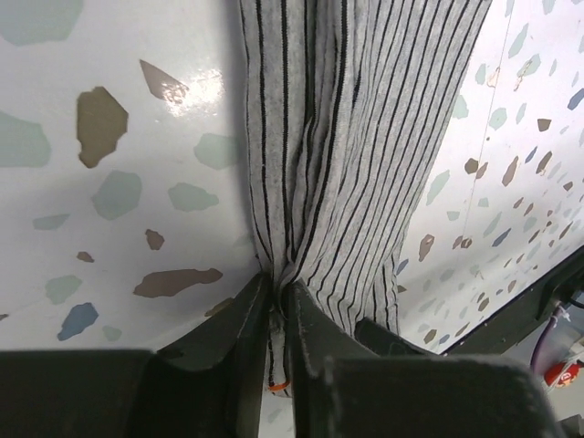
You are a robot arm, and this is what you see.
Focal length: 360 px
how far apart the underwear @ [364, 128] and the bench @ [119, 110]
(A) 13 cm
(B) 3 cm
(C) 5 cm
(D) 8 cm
(D)
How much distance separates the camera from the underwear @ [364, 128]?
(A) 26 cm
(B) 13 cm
(B)
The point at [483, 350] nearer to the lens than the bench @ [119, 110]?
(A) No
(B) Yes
(A)
